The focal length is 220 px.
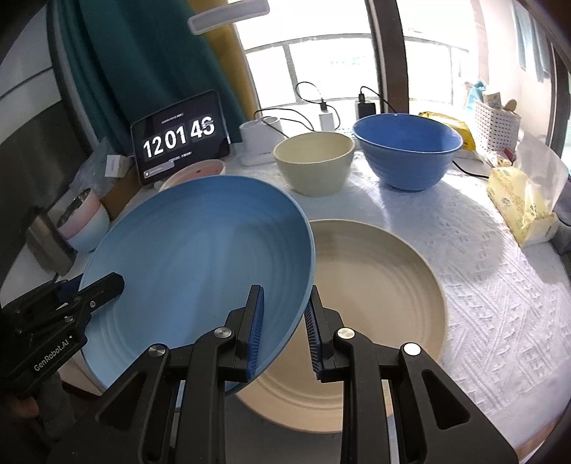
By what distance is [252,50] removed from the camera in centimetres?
139.2

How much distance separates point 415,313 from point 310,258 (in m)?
0.121

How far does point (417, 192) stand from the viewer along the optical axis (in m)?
0.273

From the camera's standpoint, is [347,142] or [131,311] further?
[347,142]

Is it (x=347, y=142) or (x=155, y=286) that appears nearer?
(x=155, y=286)

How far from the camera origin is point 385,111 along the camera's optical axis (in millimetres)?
475

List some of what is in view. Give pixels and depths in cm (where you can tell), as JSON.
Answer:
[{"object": "blue plate", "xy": [200, 264], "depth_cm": 15.7}, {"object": "table", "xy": [499, 303]}, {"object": "cream plate", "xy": [374, 285], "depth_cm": 18.8}]

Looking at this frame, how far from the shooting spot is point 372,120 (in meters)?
0.302

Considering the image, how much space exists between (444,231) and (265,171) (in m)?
0.316

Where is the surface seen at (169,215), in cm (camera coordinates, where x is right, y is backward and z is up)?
(-10.6, -18.6, 1.7)

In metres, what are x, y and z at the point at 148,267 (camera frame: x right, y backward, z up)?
(-0.112, -0.158, -0.029)

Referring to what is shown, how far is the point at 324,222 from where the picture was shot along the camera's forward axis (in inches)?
8.80

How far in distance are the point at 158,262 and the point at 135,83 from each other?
0.542 m

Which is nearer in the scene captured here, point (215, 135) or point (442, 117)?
point (442, 117)

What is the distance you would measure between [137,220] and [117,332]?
0.107m

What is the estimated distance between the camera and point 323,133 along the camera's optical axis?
1.080ft

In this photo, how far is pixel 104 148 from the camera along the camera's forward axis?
37.0cm

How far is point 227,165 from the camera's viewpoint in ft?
1.483
